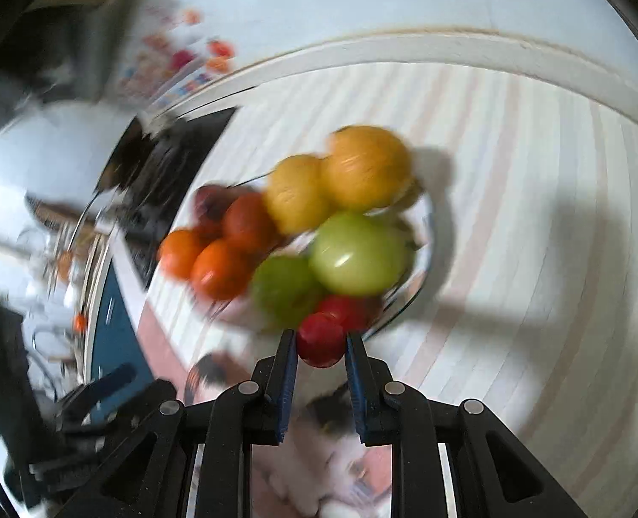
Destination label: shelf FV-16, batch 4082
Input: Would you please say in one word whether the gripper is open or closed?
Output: Open
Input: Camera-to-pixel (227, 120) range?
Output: 482 mm
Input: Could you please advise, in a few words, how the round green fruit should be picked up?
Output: Grip gently to avoid bruising.
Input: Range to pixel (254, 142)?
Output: 386 mm
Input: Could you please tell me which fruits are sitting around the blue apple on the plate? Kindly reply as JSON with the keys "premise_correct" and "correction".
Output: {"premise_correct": false, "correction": "There is no blue apple on the plate; the fruits there are green, yellow, orange and red."}
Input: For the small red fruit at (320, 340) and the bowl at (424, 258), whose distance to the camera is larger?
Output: the bowl
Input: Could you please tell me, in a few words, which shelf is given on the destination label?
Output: Shelf FV-16
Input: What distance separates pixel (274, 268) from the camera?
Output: 195 mm
